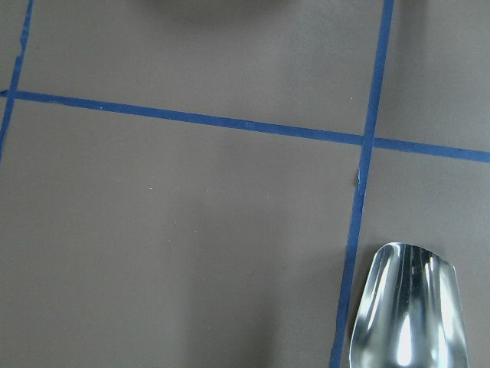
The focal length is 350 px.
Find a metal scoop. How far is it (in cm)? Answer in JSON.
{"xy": [409, 326], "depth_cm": 31.7}
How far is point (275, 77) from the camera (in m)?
0.370
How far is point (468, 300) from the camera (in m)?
0.330
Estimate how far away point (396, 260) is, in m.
0.330
